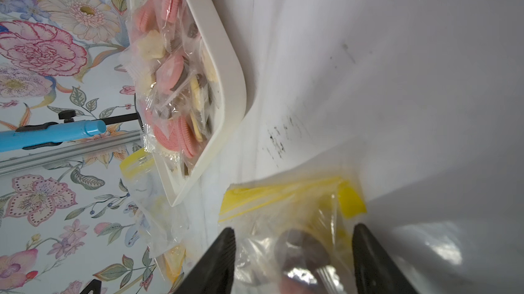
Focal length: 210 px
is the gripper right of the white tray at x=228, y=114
Yes.
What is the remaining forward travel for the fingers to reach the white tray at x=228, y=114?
It's 5.2 cm.
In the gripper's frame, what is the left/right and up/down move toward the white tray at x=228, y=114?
The gripper should go 3.9 cm to the left and 3.7 cm up.
